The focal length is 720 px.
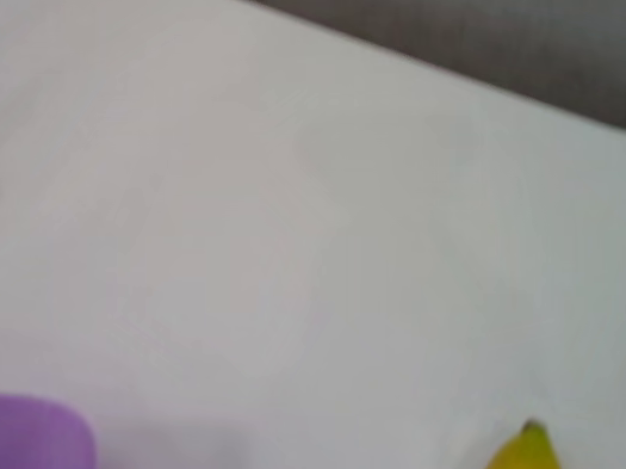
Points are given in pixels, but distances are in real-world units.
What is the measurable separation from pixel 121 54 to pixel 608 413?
0.367 metres

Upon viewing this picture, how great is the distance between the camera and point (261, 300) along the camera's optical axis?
0.360m

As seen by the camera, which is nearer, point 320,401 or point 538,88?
point 320,401

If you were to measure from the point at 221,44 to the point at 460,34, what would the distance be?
15.8cm

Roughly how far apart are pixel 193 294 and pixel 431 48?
9.75 inches

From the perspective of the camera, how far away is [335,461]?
1.015 ft

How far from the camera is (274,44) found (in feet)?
1.560

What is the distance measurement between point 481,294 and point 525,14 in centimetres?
18.3

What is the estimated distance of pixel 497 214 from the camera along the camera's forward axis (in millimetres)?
376

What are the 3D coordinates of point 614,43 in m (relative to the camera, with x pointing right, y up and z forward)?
(0.171, 0.108, 0.403)

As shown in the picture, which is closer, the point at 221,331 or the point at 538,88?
the point at 221,331

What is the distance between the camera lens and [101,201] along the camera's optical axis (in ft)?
1.347

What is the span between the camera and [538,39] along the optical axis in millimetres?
433

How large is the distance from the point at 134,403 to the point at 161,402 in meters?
0.013

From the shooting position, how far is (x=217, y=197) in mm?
404

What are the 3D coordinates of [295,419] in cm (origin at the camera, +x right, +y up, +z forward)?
(-0.8, -8.2, 32.2)

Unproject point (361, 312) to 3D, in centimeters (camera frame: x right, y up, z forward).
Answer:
(2.4, -3.8, 35.0)

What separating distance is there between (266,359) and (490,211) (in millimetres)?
140

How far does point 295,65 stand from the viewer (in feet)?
1.513

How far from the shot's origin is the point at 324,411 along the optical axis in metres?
0.323

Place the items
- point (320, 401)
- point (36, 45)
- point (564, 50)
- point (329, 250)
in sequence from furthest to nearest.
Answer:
point (36, 45) → point (564, 50) → point (329, 250) → point (320, 401)

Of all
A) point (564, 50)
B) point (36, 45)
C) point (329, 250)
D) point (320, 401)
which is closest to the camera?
point (320, 401)
